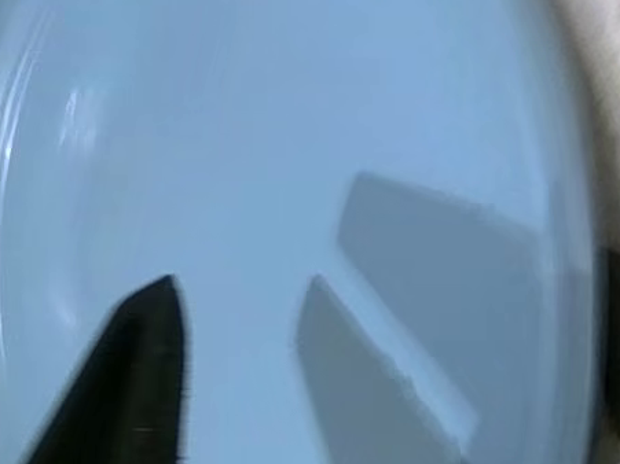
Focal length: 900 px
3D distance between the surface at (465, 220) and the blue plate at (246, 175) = 6 centimeters.
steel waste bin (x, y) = Not in frame.
